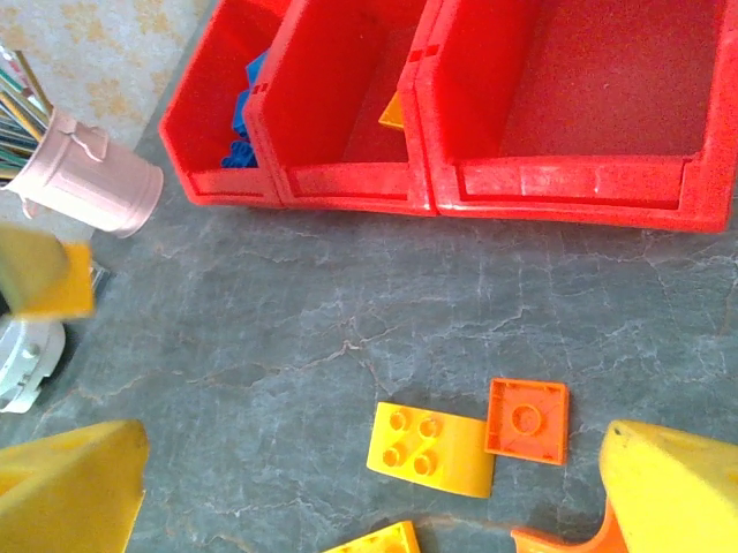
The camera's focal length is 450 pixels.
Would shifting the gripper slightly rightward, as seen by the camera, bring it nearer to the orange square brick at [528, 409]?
yes
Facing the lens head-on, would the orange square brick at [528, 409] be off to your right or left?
left
